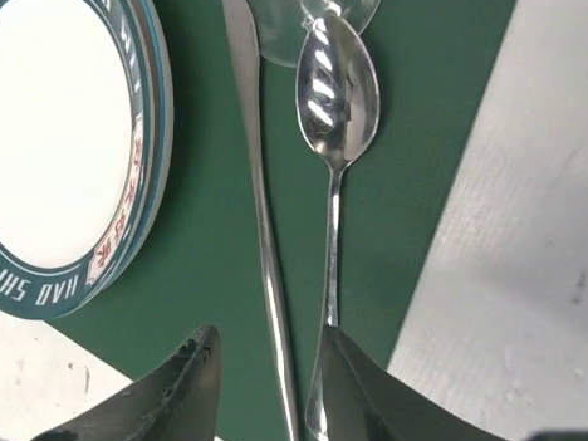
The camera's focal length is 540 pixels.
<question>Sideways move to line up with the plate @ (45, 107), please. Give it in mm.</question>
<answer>left: 120</answer>
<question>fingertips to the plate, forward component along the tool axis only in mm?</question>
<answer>173</answer>
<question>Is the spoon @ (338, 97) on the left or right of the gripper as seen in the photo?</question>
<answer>right</answer>
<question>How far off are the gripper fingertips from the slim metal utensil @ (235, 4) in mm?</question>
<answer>156</answer>
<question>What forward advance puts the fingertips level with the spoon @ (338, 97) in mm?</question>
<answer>98</answer>
